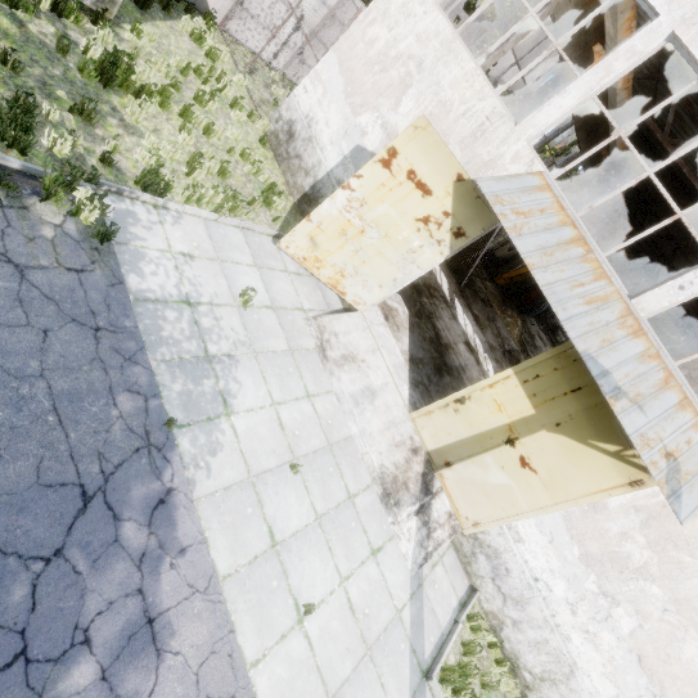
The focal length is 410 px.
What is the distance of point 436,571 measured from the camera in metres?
8.55

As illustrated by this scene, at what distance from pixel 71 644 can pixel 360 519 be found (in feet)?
15.2

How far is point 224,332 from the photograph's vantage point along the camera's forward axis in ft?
23.1

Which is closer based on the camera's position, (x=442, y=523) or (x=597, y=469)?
(x=597, y=469)

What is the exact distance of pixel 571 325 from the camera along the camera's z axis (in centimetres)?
661

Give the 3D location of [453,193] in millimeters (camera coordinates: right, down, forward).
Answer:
(2034, -3056, 8001)

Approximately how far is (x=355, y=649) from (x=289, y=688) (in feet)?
4.31

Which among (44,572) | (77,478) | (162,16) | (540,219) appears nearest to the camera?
(44,572)

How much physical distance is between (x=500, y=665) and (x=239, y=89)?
15980 mm

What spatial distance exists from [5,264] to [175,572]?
163 inches

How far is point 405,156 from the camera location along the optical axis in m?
7.43

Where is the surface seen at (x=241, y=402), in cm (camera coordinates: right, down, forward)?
(-174, 86, 662)

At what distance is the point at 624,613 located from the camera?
7.74 m

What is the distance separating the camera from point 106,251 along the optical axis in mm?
5961

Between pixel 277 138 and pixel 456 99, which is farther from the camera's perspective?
pixel 277 138

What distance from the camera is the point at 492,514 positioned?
351 inches

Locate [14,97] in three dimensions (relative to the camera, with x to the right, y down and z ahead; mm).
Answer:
(-4715, -3558, 5610)

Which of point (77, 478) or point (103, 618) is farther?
point (77, 478)

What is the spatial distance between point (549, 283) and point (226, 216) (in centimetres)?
623

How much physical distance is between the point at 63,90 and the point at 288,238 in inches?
178

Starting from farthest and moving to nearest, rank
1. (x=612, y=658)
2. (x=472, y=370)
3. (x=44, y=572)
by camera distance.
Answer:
(x=472, y=370)
(x=612, y=658)
(x=44, y=572)

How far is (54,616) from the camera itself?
3.79 meters

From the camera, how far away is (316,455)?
741 centimetres
